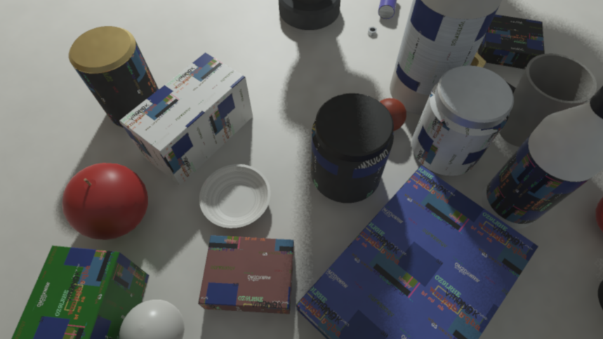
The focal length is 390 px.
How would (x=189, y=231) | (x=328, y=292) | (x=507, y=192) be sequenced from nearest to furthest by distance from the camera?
(x=328, y=292) → (x=507, y=192) → (x=189, y=231)

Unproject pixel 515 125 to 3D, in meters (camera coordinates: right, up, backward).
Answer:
(0.259, 0.053, -0.473)

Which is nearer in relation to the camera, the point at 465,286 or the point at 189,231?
the point at 465,286

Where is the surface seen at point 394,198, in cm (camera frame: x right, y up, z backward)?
(10.3, -3.2, -43.2)

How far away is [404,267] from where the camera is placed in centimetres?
39.3

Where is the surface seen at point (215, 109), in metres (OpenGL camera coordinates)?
(-0.098, 0.069, -0.448)

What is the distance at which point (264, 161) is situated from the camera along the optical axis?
19.38 inches

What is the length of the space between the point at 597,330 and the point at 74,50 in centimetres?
62.4

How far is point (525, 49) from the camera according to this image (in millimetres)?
547

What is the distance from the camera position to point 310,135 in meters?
0.511

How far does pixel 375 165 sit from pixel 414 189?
0.241 feet

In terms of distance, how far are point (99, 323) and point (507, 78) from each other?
57.8 centimetres

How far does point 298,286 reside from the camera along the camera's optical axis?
1.358 ft

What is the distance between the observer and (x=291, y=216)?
0.454 meters

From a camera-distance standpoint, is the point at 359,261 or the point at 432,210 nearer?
the point at 359,261

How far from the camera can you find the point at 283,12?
605 mm

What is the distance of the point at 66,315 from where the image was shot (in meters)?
0.326

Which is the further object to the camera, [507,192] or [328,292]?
[507,192]

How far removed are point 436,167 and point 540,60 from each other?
16.7 cm

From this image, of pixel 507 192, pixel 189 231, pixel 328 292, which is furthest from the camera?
pixel 189 231

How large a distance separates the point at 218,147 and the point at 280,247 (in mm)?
166

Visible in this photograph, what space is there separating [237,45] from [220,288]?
372mm

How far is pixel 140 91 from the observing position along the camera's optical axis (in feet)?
1.558
